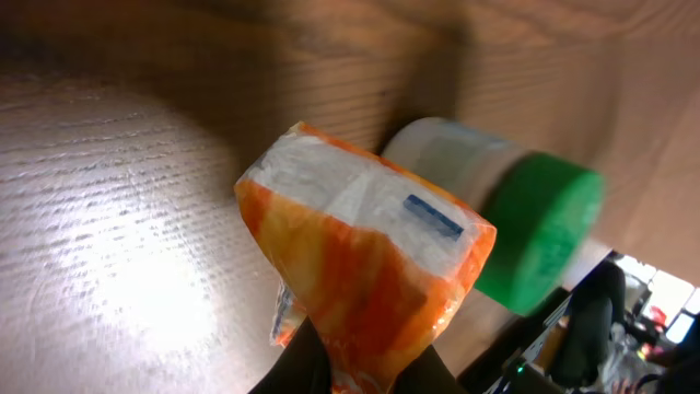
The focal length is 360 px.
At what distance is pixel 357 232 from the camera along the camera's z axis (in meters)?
0.075

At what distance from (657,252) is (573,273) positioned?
1.068ft

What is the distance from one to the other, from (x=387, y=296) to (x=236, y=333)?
125mm

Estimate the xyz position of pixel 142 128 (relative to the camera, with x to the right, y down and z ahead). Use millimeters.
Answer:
(-65, -21, 108)

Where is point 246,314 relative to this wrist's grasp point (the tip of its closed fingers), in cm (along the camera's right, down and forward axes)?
(-4.9, 2.1, 7.2)

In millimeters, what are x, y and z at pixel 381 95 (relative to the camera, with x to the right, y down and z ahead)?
(13, -47, 164)

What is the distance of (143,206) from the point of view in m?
0.118

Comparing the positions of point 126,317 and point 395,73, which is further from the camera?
point 395,73

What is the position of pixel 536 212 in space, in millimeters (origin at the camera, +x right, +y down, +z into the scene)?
(66, 6, 127)

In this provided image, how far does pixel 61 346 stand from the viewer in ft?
0.390

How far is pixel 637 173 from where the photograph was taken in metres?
0.614

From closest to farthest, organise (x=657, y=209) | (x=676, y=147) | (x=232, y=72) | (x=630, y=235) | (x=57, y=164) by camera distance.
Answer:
(x=57, y=164)
(x=232, y=72)
(x=676, y=147)
(x=657, y=209)
(x=630, y=235)

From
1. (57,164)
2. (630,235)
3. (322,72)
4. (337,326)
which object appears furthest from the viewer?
(630,235)

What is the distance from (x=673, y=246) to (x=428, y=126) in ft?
2.890

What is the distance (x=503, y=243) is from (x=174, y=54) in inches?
4.97

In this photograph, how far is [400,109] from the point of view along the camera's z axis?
6.95 inches

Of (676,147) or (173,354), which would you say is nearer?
(173,354)

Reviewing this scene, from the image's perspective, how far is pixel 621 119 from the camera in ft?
1.397

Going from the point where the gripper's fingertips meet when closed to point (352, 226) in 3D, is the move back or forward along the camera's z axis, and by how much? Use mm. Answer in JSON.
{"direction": "back", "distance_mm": 20}

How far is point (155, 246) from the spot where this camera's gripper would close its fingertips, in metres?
0.078

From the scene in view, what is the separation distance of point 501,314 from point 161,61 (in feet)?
1.490

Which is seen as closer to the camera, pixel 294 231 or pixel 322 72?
pixel 294 231

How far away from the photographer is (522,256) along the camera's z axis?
0.417 feet

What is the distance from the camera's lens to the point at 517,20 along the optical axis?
0.681 ft

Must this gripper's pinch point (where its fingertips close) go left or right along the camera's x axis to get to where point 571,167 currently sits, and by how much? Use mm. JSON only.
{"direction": "right", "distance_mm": 86}

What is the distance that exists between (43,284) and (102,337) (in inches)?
1.20

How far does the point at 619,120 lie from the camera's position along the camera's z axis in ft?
1.382
